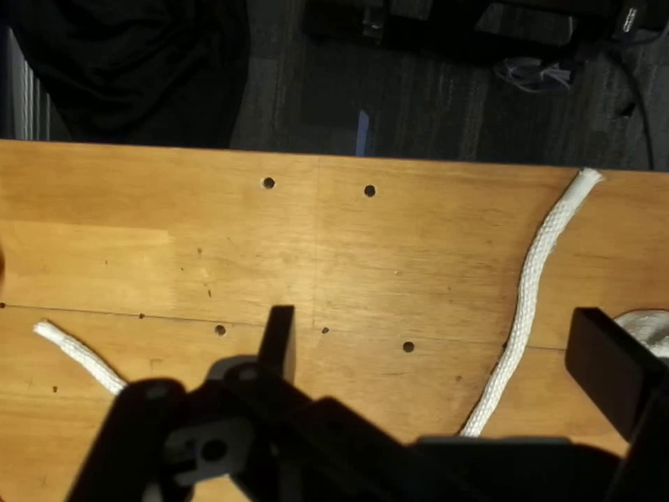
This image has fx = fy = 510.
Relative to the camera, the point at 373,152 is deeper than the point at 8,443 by 65.2 cm.
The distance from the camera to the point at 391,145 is 112.7 cm.
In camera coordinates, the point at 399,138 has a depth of 112.2 cm.
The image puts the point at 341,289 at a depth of 41.7 cm.
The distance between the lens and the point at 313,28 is 108.8 cm.
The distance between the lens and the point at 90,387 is 46.1 cm.
